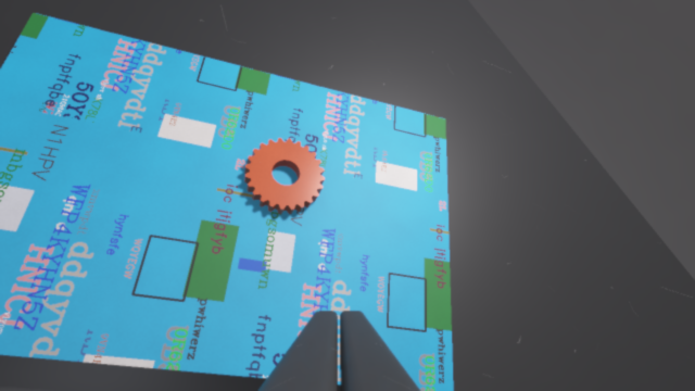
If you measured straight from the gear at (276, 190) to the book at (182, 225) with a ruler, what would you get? 46 millimeters
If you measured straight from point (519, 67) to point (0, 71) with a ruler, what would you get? 339 millimeters
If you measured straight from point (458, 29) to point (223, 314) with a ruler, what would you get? 280 millimeters
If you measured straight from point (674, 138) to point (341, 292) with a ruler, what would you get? 2077 millimeters
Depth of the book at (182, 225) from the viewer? 190 millimeters
